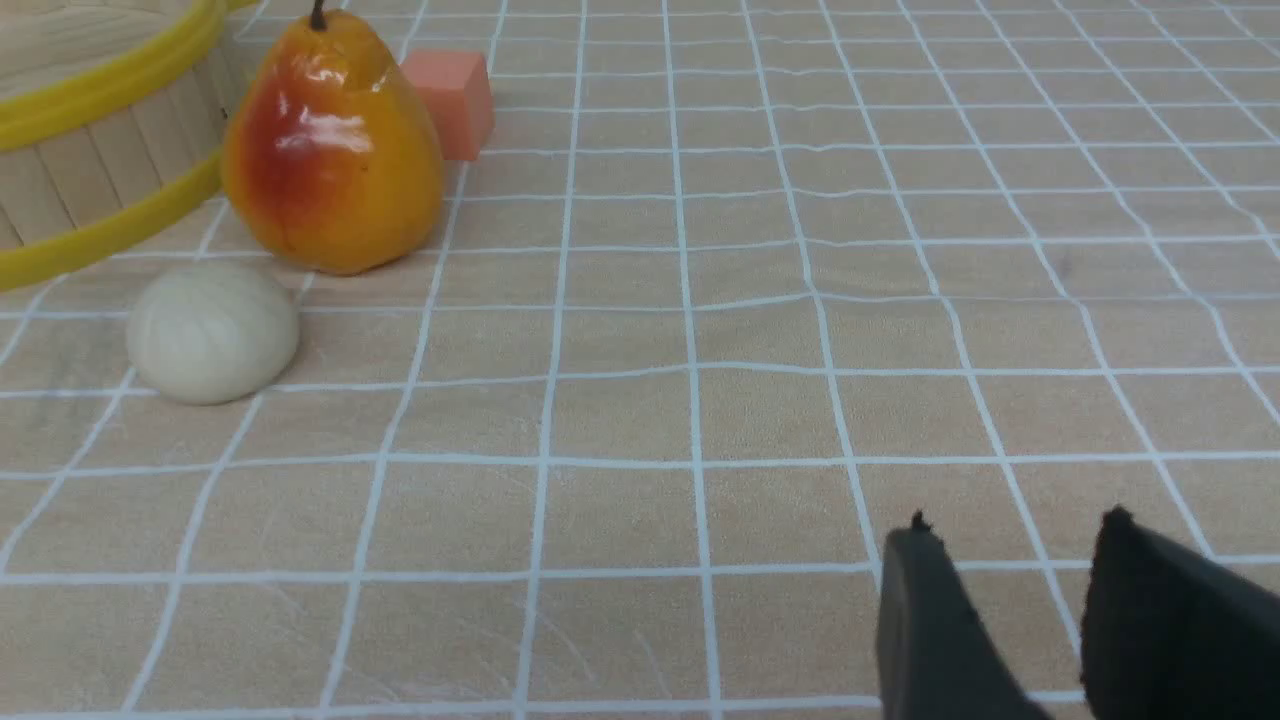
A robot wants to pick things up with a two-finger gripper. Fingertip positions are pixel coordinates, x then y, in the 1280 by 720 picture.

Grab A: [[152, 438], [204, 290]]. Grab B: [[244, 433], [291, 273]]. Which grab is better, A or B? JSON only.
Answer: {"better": "A", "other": "blocked"}

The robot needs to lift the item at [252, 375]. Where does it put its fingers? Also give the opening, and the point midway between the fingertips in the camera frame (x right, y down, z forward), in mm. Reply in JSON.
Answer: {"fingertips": [[107, 373], [335, 328]], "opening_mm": 72, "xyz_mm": [-146, -9, 305]}

